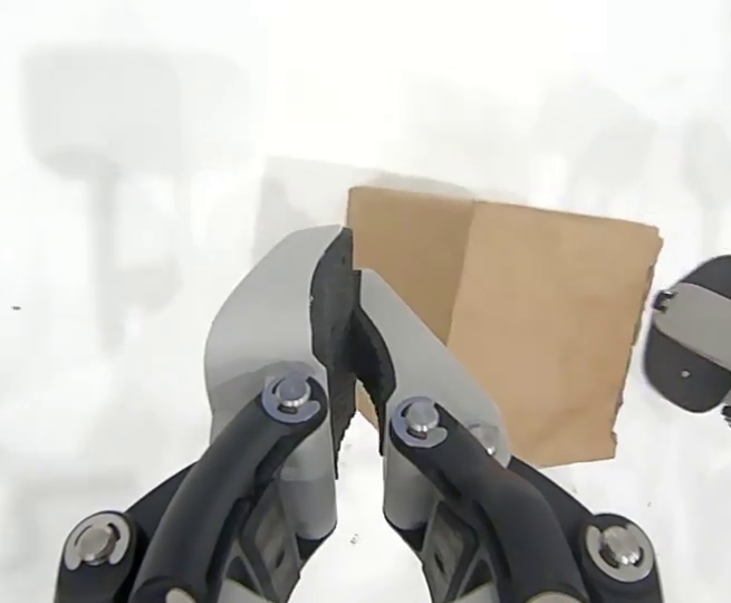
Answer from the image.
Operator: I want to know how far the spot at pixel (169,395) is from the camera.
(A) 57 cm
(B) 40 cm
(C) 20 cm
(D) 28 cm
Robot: (C) 20 cm
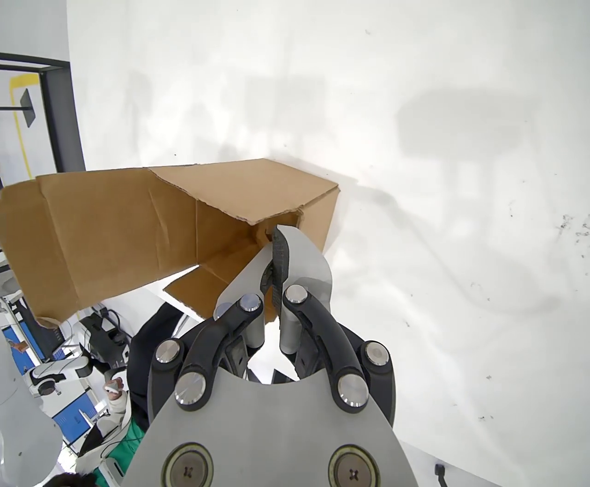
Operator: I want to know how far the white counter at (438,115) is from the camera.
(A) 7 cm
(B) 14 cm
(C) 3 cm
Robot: (B) 14 cm
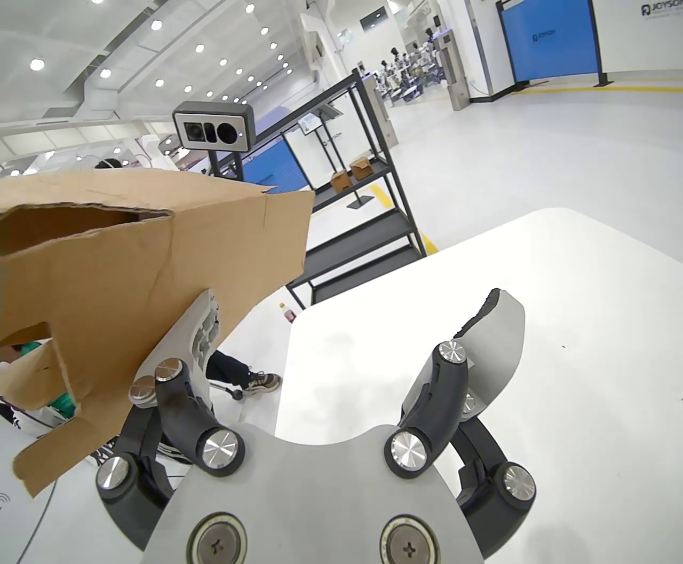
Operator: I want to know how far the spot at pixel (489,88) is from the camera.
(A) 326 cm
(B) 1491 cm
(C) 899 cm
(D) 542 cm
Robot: (A) 326 cm
